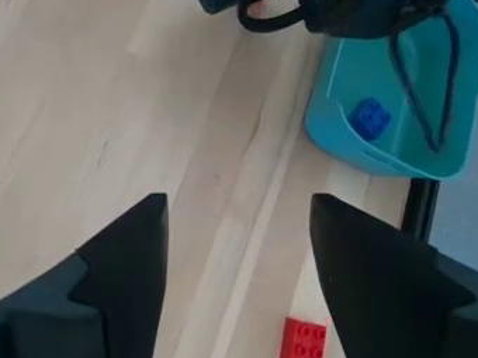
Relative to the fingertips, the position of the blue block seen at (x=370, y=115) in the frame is higher.
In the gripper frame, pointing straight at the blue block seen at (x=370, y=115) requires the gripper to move down.
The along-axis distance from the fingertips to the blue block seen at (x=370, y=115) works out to 35.4 cm.
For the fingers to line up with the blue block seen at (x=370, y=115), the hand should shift 17.7 cm to the right.
